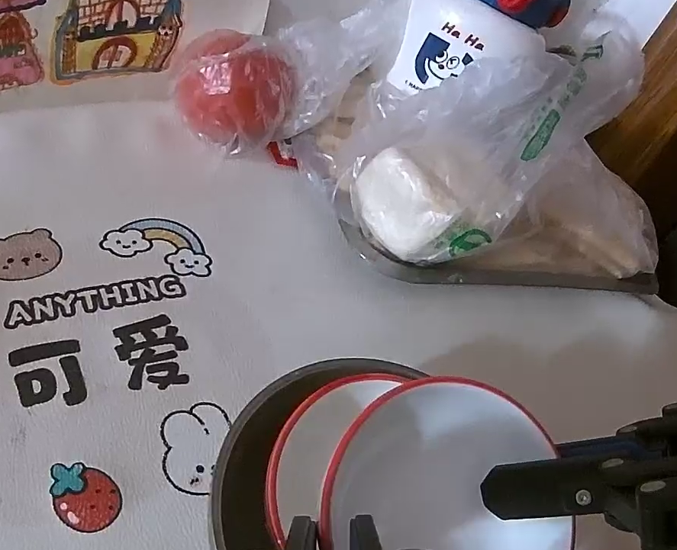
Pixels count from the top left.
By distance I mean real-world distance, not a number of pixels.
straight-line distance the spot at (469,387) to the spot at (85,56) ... 0.306m
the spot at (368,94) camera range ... 0.361m
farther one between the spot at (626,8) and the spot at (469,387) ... the spot at (626,8)
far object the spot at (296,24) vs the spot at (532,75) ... the spot at (296,24)
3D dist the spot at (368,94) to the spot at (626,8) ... 0.340m
